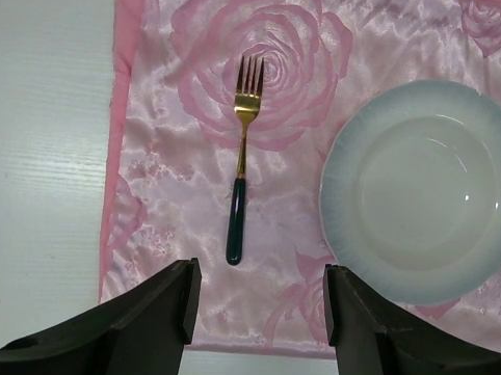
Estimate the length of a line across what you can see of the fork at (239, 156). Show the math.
Actual size ≈ 18.9 cm
Endpoints: (227, 262), (252, 58)
Size in the image = √((252 - 227)² + (262 - 58)²) = 206 px
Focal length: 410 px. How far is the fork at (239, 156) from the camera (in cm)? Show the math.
Distance from the camera = focal length · actual size / size in the image = 410 · 18.9 / 206 = 37.6 cm
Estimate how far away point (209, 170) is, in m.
0.379
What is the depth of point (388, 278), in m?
0.387
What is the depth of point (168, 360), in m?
0.121
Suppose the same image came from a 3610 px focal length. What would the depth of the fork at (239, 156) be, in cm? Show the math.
Distance from the camera = focal length · actual size / size in the image = 3610 · 18.9 / 206 = 331.2 cm
